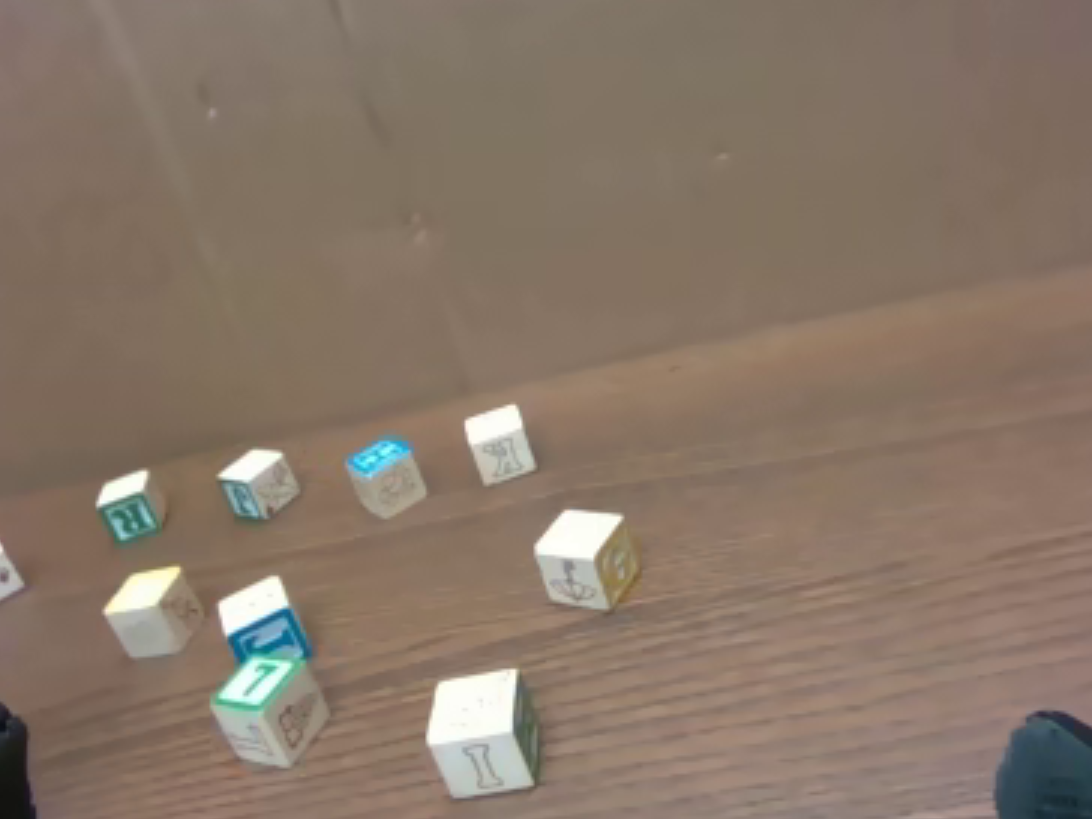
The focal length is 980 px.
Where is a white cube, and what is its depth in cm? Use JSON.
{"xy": [481, 730], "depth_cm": 32.5}
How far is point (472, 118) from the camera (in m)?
0.58
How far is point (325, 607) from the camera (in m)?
0.47
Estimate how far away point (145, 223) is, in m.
0.64
